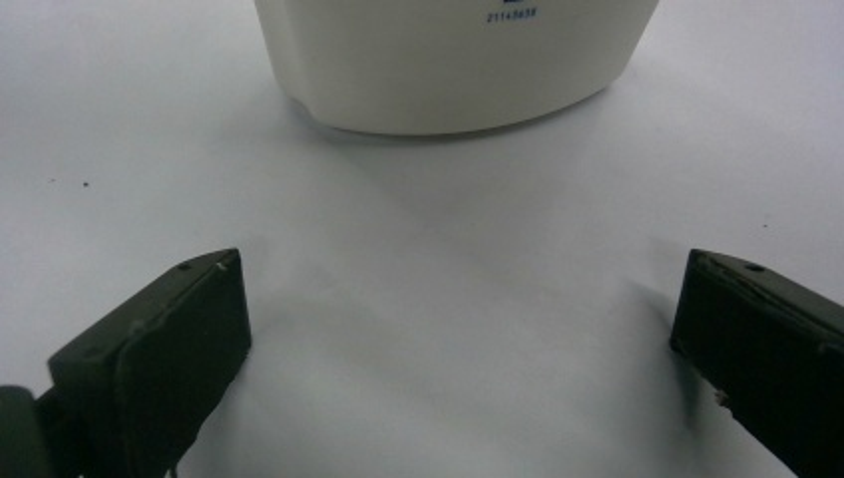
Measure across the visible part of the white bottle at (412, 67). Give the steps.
Physical size: about 9.3 cm
Endpoints: (273, 67), (622, 67)
Size in the image = 622 - 273 = 349 px
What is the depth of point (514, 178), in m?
0.114
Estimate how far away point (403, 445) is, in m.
0.087
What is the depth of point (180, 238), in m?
0.107
